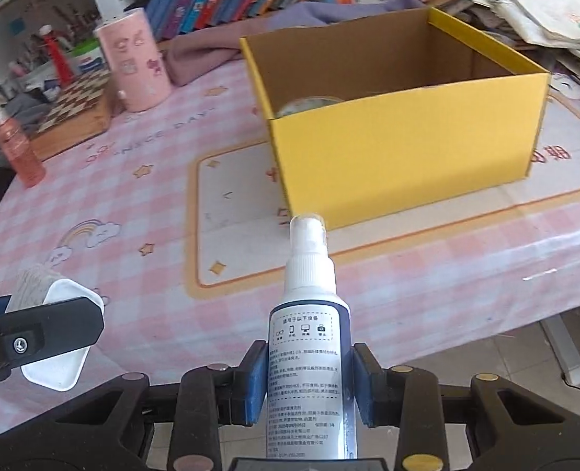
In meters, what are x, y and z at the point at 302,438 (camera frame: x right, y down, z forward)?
(0.003, 0.062, 0.108)

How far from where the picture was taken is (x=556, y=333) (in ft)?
2.985

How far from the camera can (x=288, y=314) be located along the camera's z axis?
135 millimetres

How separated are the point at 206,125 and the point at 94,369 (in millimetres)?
340

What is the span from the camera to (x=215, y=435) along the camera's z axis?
65 millimetres

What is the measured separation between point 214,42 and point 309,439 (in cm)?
69.4

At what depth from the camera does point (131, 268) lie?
0.351m

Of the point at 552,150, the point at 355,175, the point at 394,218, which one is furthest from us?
the point at 552,150

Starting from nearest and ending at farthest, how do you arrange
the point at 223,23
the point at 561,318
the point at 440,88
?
1. the point at 440,88
2. the point at 223,23
3. the point at 561,318

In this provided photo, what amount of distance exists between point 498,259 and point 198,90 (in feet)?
1.710

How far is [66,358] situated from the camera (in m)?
0.126

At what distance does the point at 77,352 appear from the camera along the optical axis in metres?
0.129

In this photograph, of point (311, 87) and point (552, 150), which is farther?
point (311, 87)

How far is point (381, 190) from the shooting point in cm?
31.4

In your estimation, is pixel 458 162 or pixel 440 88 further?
pixel 458 162

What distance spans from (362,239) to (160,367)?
0.724 ft

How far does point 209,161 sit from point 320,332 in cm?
35.6

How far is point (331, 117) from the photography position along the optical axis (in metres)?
0.255

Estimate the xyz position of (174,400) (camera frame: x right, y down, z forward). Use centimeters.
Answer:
(-2.8, 4.0, 8.6)

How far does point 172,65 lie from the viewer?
62.9 cm

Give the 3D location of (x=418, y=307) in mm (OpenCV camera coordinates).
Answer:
(111, 62, 323)

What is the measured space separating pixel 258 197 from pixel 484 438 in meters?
0.338

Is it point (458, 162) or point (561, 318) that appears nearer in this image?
point (458, 162)
